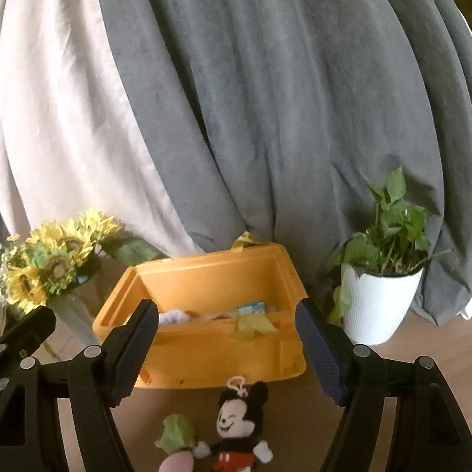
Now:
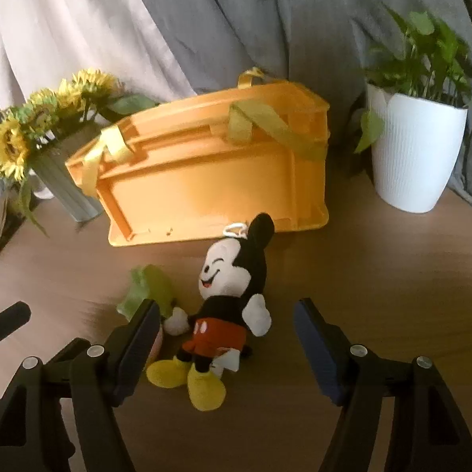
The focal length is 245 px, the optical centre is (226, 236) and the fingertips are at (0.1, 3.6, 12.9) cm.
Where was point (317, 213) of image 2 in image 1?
[297, 362]
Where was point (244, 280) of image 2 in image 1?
[251, 427]
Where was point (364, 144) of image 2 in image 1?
[335, 316]
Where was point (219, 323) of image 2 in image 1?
[237, 454]
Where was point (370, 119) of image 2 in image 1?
[342, 291]
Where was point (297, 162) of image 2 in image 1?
[283, 341]
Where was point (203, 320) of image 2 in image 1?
[226, 453]
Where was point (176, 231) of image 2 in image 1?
[188, 381]
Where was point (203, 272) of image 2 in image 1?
[221, 422]
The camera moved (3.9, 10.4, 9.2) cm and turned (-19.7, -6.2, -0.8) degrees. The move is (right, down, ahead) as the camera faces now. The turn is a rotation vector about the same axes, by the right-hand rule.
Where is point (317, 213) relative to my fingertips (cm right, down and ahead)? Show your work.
Match in image 1: (297, 362)
Lens distortion: too large to triangulate
Depth by eye ~ 25.6 cm
Right of the camera ~ 10.0 cm
Down from the camera ~ -2.5 cm
Offset = (right, down, depth) - fingertips = (10.0, -2.5, 25.6) - (0.1, 3.6, 12.9) = (9.9, -6.1, 12.7) cm
Between the fingers? no
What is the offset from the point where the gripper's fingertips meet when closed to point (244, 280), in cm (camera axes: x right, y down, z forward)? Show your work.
Match in image 1: (251, 427)
Lens distortion: too large to triangulate
Depth by eye ~ 18.5 cm
Right of the camera = (x - centre x) * depth / focal length = (244 - 226) * 18.5 / 245 = 1.4 cm
Down from the camera = (y - centre y) * depth / focal length = (280 - 236) * 18.5 / 245 = 3.3 cm
Offset = (right, down, depth) - fingertips = (1.4, 3.3, 18.5) - (0.1, 3.6, 12.9) = (1.3, -0.3, 5.6) cm
Between the fingers? no
